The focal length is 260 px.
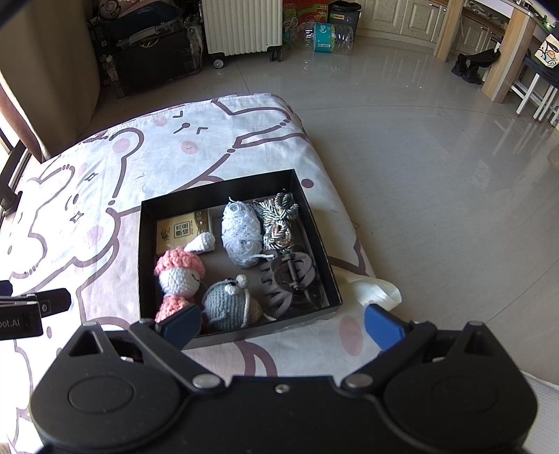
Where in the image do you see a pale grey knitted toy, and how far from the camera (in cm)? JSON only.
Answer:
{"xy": [226, 305], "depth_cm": 24.8}

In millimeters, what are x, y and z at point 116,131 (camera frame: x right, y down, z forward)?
(-385, -256, 466)

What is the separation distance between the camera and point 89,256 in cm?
32.1

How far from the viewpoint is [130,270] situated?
31.4 cm

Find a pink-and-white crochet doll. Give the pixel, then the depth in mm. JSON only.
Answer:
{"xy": [180, 276], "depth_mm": 247}

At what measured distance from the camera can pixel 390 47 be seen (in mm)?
1279

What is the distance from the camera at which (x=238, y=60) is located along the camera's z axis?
1017 mm

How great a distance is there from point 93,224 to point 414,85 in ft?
4.42

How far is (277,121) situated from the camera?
0.47 m

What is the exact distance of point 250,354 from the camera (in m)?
0.27

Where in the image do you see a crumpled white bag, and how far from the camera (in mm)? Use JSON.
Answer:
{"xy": [373, 289], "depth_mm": 292}

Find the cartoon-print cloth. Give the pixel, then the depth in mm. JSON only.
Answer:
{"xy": [87, 195], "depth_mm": 383}

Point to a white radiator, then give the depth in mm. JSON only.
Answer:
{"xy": [241, 24], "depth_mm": 818}

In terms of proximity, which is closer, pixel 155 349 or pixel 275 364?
pixel 155 349

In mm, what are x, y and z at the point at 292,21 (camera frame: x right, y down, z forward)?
(42, -1202, 1036)

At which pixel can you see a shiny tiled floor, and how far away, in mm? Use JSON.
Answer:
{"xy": [437, 157], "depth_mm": 701}

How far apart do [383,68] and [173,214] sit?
128.0cm

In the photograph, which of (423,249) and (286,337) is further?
(423,249)

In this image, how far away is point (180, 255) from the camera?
25.8 cm

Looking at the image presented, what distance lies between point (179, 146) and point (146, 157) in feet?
0.22

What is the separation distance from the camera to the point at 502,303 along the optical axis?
466 mm

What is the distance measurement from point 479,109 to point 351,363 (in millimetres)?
1454

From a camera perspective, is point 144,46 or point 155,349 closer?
point 155,349
